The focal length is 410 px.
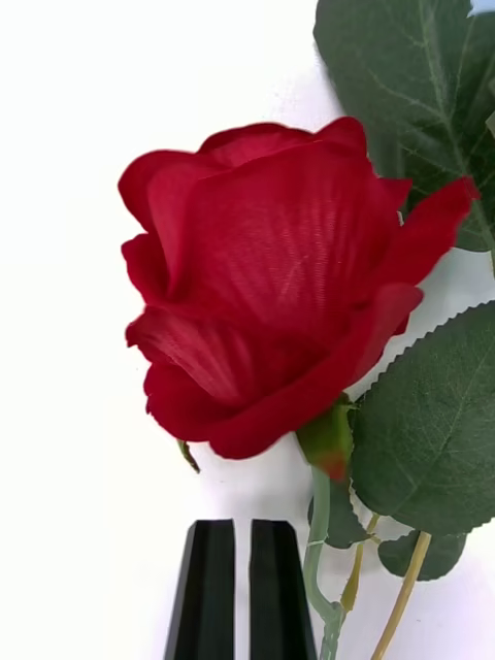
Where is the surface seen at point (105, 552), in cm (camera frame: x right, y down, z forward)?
(-5.0, 8.0, 14.3)

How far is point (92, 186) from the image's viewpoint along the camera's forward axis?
12.9cm

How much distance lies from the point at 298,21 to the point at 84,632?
0.23 meters

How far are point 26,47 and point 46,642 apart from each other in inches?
7.89

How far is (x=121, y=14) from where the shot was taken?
12.4 cm

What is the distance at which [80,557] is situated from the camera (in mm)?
142

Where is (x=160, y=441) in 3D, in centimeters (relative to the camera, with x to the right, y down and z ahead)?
(-3.0, 3.9, 14.1)

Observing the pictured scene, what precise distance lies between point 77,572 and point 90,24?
0.18 metres

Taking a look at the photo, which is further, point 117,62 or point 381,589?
point 381,589

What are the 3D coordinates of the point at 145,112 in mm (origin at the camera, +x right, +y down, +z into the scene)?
(-32, -69, 128)

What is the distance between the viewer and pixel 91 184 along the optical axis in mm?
128

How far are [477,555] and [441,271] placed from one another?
0.12 meters

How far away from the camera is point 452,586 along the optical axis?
0.540 ft

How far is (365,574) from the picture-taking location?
0.16m

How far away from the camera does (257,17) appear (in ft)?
0.42

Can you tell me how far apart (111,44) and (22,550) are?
17.0cm

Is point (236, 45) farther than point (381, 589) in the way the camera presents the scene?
No

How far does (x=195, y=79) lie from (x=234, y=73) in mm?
13

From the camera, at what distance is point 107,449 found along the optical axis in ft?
0.46

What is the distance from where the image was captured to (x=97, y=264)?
13.2 cm
